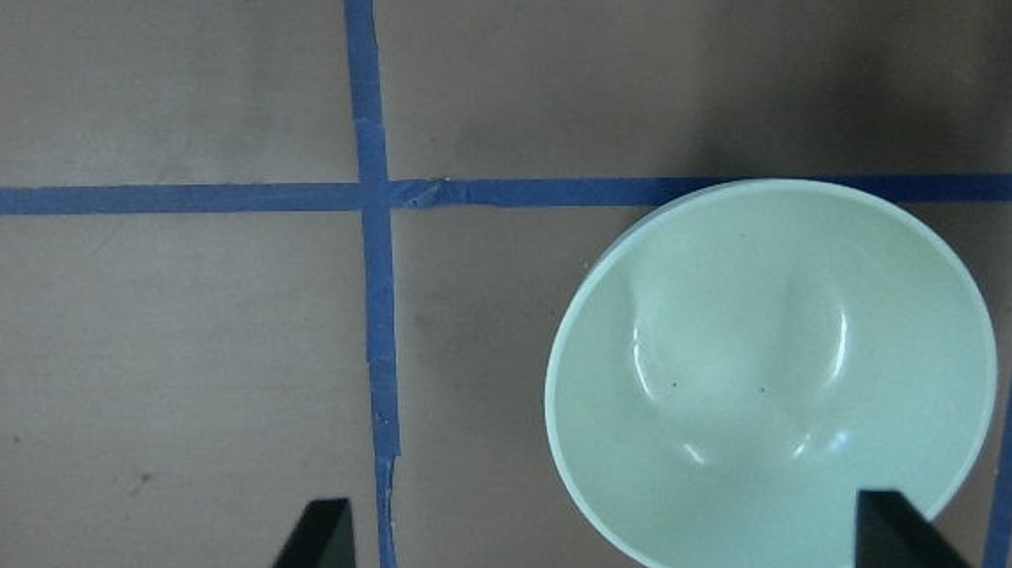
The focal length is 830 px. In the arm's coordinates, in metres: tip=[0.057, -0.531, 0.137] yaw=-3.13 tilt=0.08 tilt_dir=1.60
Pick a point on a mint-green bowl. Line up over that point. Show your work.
Mint-green bowl: pixel (776, 348)
Where the gripper would land: (575, 336)
Gap right in the picture ~ 0.075 m
Gap up in the picture ~ -0.019 m
Picture right, in the arm's axes = (cos(yaw), sin(yaw)) = (cos(-3.13), sin(-3.13)) = (-1.000, -0.012)
Picture up, in the arm's axes = (-sin(yaw), cos(yaw)) = (0.012, -1.000)
Move = gap right * picture right + gap up * picture up = 0.075 * (-1.000, -0.012) + (-0.019) * (0.012, -1.000) = (-0.075, 0.018) m
Target = tip + move = (0.057, -0.531) + (-0.075, 0.018) = (-0.018, -0.513) m
Distance to move = sqrt((-0.075)**2 + 0.018**2) = 0.077 m
Lined up before moving (within 0.02 m)? 0.077 >= 0.02, so no
